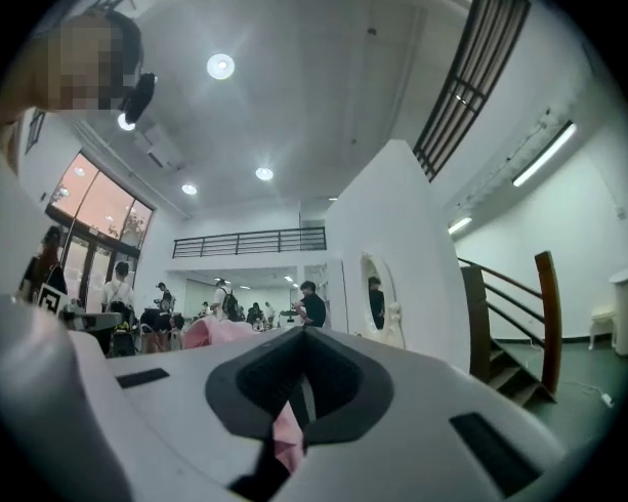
- From this vantage point, how far off is the spot at (440, 270)?
(a) 0.6 m
(b) 0.3 m
(c) 1.8 m
(d) 1.0 m
- (a) 0.6 m
- From this vantage point, how far off is the spot at (252, 165)?
(a) 3.6 m
(b) 2.5 m
(c) 5.2 m
(d) 7.6 m
- (c) 5.2 m
- From this vantage point, how far off is the spot at (389, 129)?
(a) 2.4 m
(b) 7.8 m
(c) 4.3 m
- (c) 4.3 m
- From this vantage point, how far off is the spot at (434, 264)?
(a) 2.2 m
(b) 1.4 m
(c) 0.9 m
(d) 0.6 m
- (d) 0.6 m
